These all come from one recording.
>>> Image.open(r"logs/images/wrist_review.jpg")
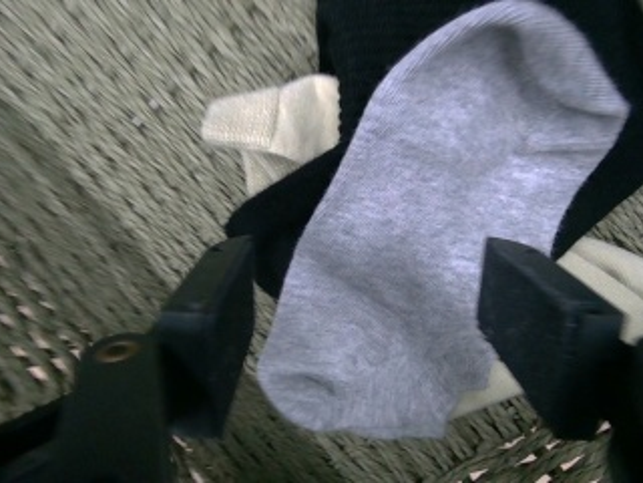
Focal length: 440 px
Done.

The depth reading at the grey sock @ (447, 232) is 12.5 centimeters.
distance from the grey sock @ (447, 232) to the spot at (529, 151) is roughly 3.2 centimeters
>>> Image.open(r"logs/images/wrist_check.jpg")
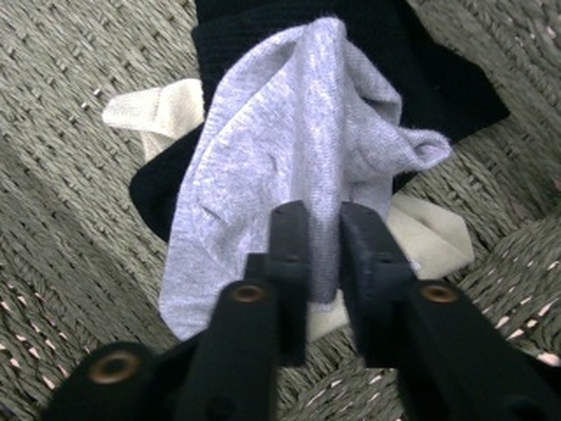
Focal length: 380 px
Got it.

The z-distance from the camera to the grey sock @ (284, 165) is 12.7 centimeters.
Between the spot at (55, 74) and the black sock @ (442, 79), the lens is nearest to the black sock @ (442, 79).
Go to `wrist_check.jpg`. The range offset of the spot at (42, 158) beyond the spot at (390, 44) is 4.8 centimeters.
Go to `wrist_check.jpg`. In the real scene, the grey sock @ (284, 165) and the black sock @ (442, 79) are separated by 8.7 centimeters, point to point.
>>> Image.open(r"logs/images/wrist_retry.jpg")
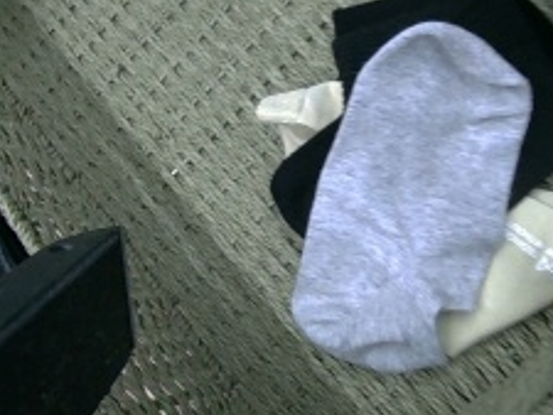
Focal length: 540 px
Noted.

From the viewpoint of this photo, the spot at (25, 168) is 28.4 centimeters away.
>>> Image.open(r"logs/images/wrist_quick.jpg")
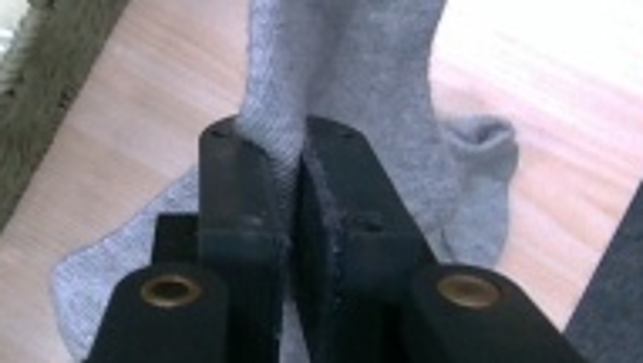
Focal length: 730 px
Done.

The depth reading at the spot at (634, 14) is 27.0 centimeters.
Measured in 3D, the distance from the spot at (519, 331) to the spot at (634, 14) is 23.0 centimeters.
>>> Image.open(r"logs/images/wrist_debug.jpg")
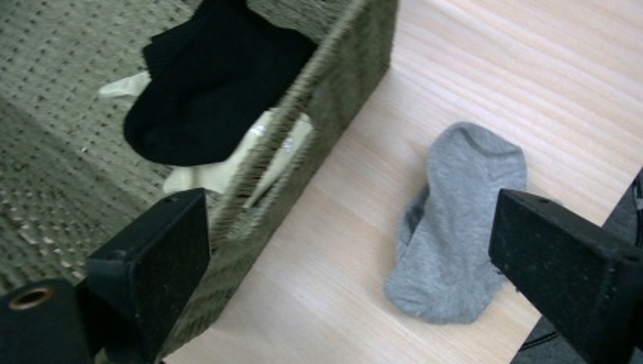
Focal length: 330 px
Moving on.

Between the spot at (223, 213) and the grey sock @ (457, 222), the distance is 14.8 centimeters.
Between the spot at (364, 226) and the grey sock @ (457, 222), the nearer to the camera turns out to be the grey sock @ (457, 222).
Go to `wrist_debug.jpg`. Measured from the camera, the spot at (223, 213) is 15.1 centimeters away.
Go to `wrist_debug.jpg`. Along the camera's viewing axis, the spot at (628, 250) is 6.1 centimeters out.
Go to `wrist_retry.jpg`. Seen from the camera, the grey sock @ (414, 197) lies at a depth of 21.1 centimeters.
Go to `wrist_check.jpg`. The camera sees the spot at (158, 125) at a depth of 13.7 centimeters.
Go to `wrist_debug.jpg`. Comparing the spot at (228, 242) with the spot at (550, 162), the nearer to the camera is the spot at (228, 242).
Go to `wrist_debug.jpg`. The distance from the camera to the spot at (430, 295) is 21.7 centimeters.
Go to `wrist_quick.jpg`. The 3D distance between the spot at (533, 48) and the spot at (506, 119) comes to 2.7 centimeters.
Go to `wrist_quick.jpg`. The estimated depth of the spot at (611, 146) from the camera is 27.0 centimeters.
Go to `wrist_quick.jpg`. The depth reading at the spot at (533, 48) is 26.9 centimeters.
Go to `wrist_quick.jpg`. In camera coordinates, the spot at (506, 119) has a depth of 26.8 centimeters.
